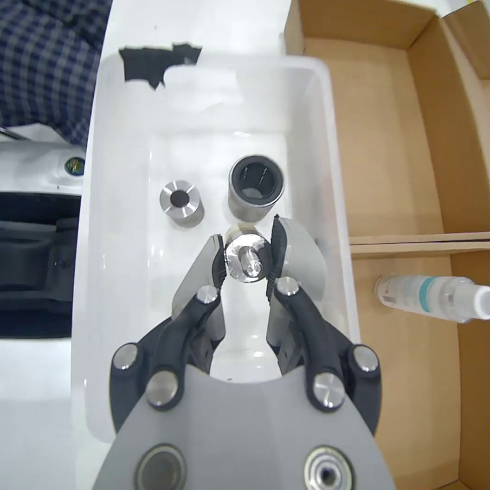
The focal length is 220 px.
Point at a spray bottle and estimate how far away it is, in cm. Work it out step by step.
Position in the image: (435, 297)
Edge pixels: (446, 320), (455, 276)
Span in pixels = sqrt((455 - 446)^2 + (320 - 276)^2) = 45 px
Real span ≈ 3.9 cm
Distance = focal length * real span / span in pixels = 220 * 3.9 / 45 = 19.1 cm
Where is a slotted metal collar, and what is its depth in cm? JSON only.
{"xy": [180, 201], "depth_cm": 21.0}
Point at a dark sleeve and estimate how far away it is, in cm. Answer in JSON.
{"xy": [257, 187], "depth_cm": 23.3}
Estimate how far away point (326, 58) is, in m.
0.30
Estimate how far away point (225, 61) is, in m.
0.18
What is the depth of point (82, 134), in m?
0.43
